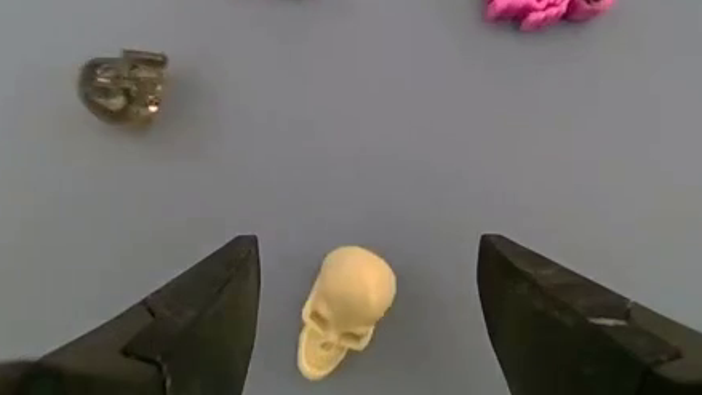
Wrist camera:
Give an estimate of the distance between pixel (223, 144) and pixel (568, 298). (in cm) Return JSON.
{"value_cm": 10.0}
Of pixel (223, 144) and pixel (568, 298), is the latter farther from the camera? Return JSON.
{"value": false}
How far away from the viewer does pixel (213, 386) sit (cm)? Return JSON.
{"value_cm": 7.3}
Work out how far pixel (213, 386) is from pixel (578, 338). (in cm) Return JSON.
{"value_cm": 5.2}
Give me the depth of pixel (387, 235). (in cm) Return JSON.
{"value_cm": 14.6}
